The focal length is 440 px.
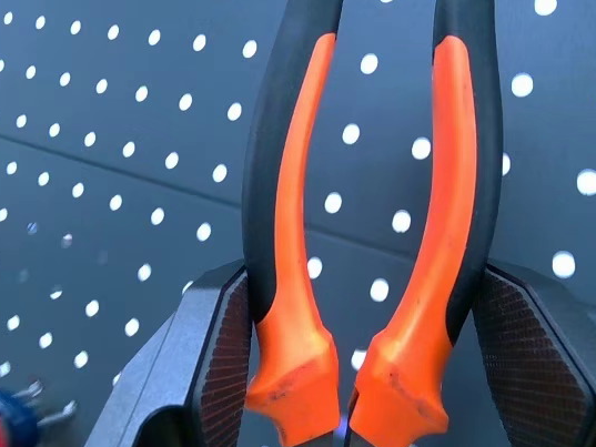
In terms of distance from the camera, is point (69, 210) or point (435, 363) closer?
point (435, 363)

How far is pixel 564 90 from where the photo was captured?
0.133m

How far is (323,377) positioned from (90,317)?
0.425 feet

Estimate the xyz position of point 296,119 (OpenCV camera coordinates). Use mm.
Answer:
(0, -20, 86)

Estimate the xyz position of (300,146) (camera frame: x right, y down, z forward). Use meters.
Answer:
(0.000, -0.015, 0.086)

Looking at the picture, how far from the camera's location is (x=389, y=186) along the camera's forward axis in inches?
5.83

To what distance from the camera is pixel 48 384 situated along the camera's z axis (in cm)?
18.1

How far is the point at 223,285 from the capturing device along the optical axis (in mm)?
79

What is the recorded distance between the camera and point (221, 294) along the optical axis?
78 millimetres

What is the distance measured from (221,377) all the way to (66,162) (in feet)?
0.541

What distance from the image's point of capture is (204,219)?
168mm

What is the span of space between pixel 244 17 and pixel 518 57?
0.103 metres

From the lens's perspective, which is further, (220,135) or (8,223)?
(8,223)

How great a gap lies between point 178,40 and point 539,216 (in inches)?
6.09

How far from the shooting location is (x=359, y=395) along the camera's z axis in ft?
0.275

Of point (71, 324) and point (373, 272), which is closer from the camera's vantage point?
point (373, 272)

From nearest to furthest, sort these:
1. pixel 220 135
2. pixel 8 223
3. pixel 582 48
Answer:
pixel 582 48
pixel 220 135
pixel 8 223

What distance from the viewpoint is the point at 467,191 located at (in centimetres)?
8.2

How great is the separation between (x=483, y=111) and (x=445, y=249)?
2.7cm

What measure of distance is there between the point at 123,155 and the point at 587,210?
17.2 cm

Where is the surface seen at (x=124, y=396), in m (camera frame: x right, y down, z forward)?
(-0.024, 0.024, 0.061)

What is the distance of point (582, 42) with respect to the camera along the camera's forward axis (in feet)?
0.437

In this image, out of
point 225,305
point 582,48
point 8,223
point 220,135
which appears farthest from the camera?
point 8,223
